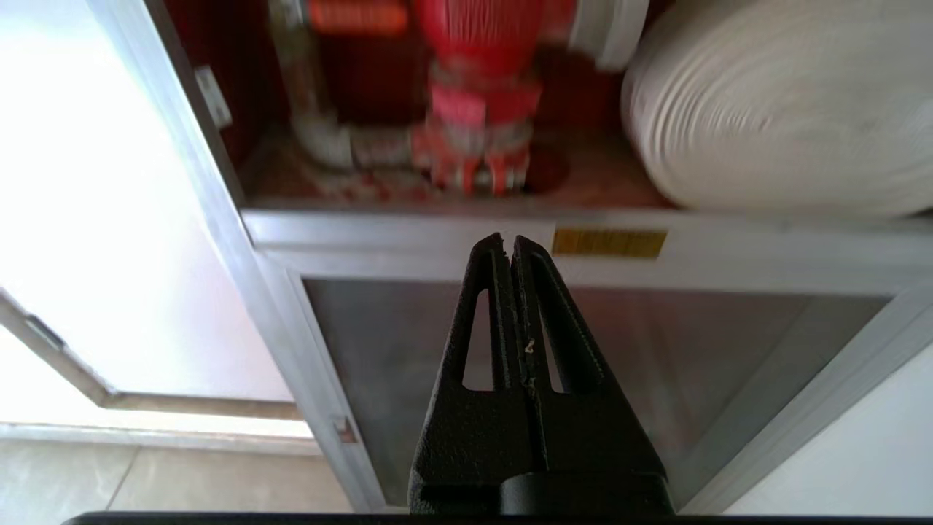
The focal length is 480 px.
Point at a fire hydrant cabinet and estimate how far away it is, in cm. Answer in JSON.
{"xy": [408, 233], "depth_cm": 40.7}
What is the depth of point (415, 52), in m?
0.448
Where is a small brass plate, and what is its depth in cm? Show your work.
Location: (610, 243)
Edge pixels: (553, 240), (663, 243)
Span in pixels = sqrt((663 - 553)**2 + (243 - 240)**2) = 110 px
Real span ~ 9.3 cm
Distance = focal length * real span / span in pixels = 480 * 9.3 / 110 = 40.6 cm
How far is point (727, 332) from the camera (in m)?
0.485
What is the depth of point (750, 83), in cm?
34.4
